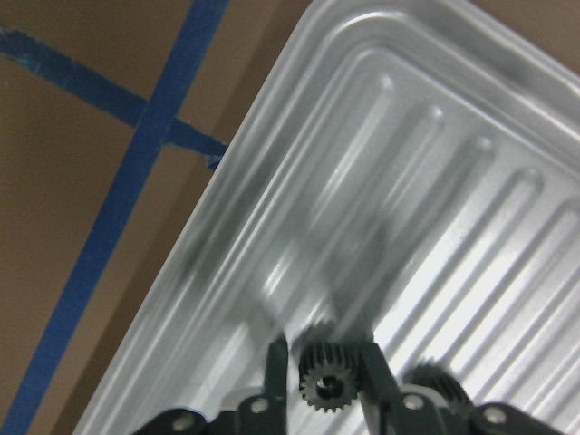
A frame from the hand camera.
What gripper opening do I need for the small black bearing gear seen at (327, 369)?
Probably around 1.9 centimeters.
